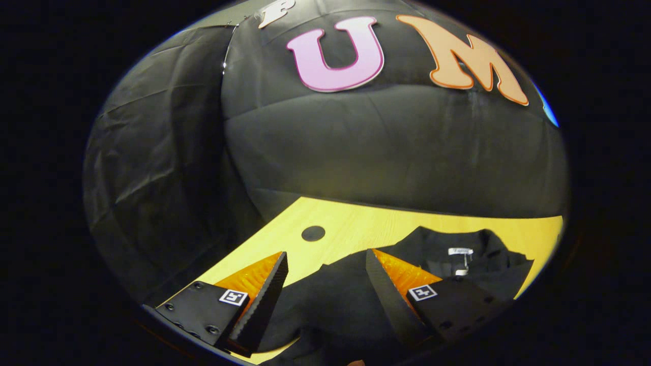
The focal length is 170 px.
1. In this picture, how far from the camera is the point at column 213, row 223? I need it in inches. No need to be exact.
26 in.
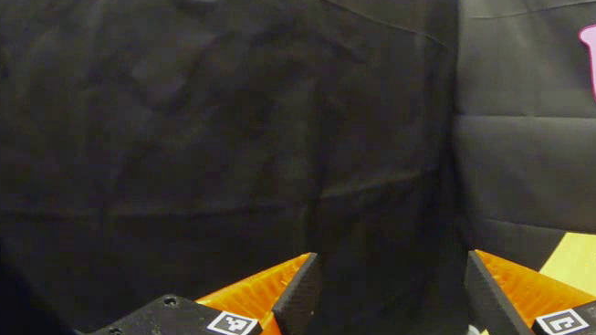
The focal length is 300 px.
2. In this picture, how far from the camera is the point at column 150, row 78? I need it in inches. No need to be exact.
13 in.
